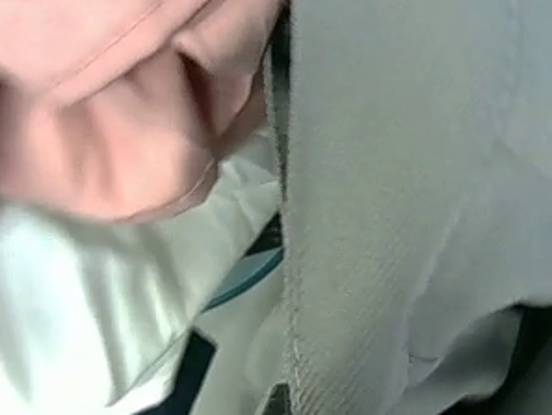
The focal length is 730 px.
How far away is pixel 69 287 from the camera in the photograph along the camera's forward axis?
0.199 metres

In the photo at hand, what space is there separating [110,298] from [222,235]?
0.043 meters

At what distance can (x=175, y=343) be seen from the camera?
22.8 centimetres

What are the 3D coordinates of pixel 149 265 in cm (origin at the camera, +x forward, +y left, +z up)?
(21.3, 3.6, -1.7)

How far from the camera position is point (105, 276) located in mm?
203

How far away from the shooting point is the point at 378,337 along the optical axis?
0.104 m

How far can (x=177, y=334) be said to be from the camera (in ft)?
0.738

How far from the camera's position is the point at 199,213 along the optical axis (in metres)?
0.225

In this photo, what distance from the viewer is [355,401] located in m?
0.099

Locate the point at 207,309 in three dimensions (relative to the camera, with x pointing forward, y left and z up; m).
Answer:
(0.244, 0.023, -0.035)

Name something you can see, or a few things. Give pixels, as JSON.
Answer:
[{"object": "grey garment", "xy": [471, 131]}]

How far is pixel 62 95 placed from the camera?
0.482ft

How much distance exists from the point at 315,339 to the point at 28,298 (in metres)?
0.121

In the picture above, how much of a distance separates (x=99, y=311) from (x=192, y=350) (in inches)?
2.06

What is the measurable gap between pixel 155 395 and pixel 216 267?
0.045 metres
